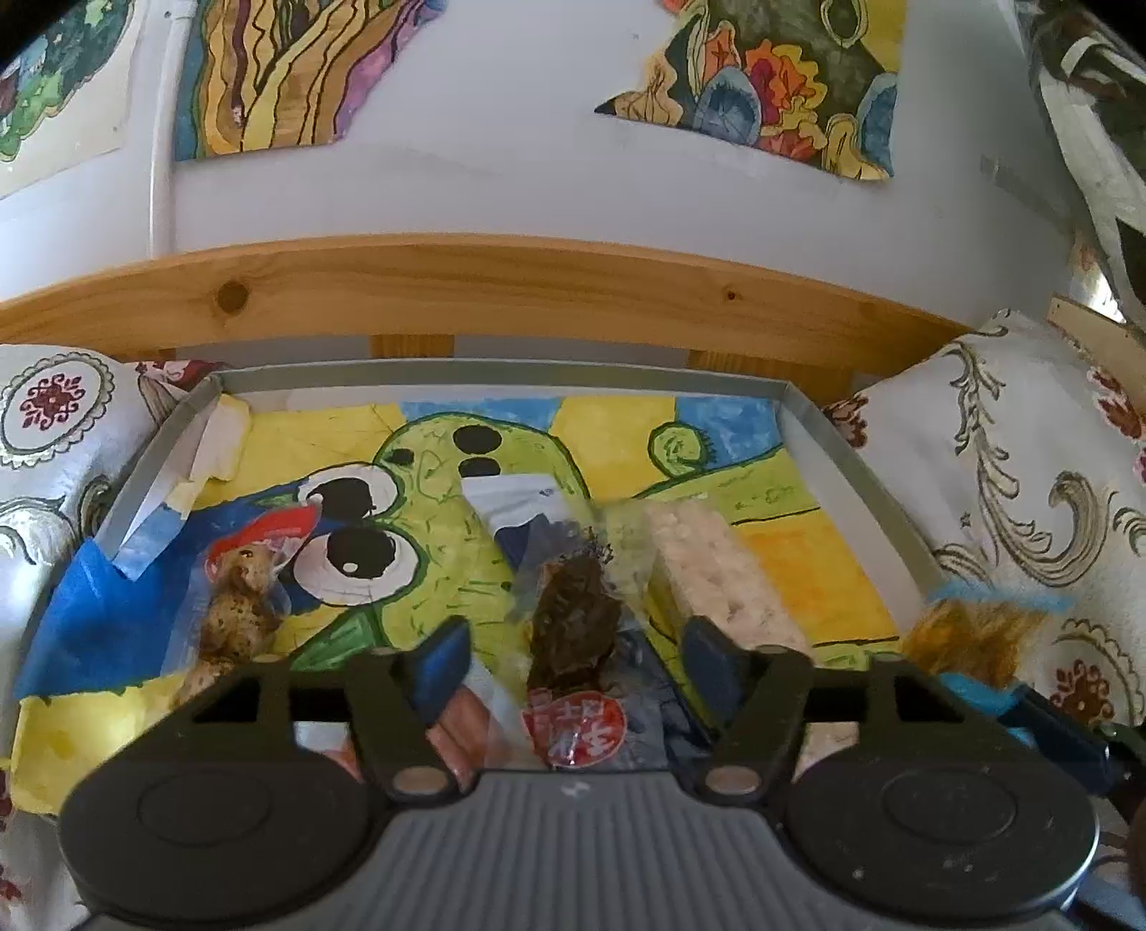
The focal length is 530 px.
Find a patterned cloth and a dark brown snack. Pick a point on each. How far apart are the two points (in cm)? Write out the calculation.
Patterned cloth: pixel (1012, 450), depth ≈ 20.5 cm
Dark brown snack: pixel (574, 619), depth ≈ 16.8 cm
Gap across the image ≈ 23.2 cm
Depth gap = 20.5 - 16.8 = 3.7 cm
Straight-line distance = sqrt(gap across the image^2 + depth gap^2) = sqrt(23.2^2 + 3.7^2) = 23.5 cm
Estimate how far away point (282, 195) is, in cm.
26.3
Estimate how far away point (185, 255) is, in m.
0.219
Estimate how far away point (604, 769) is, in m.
0.133
